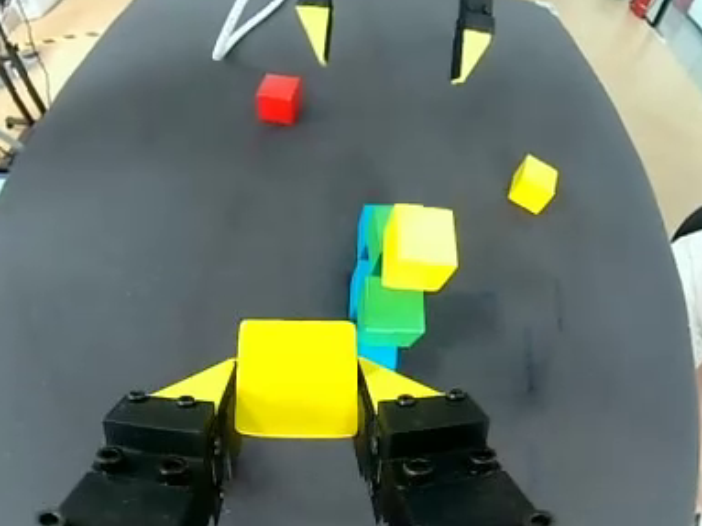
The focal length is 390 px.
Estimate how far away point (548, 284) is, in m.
0.252
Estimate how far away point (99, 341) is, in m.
0.225
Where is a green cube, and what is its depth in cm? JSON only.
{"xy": [391, 317], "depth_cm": 18.0}
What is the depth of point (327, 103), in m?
0.342
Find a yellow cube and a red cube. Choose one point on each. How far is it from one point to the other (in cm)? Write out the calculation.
Yellow cube: pixel (418, 231), depth ≈ 17.1 cm
Red cube: pixel (281, 90), depth ≈ 30.8 cm
Offset across the image ≈ 13.5 cm
Depth offset = 30.8 - 17.1 = 13.7 cm
Distance = √(offset across the image² + depth offset²) = √(13.5² + 13.7²) = 19.2 cm
